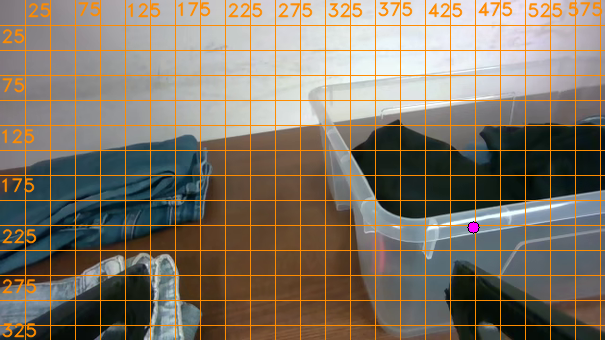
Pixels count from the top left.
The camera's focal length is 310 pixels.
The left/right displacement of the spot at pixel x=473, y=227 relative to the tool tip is 9.4cm right.
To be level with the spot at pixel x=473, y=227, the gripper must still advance 6.6cm.
